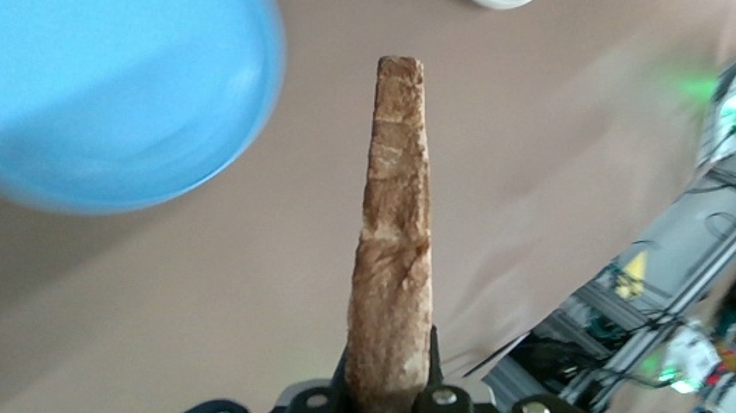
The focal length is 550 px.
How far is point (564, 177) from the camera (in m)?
0.793
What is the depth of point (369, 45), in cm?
47.8
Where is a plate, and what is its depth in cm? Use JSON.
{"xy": [131, 39], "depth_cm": 34.7}
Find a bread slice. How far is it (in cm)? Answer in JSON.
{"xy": [389, 319], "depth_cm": 12.0}
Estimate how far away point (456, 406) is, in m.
0.113
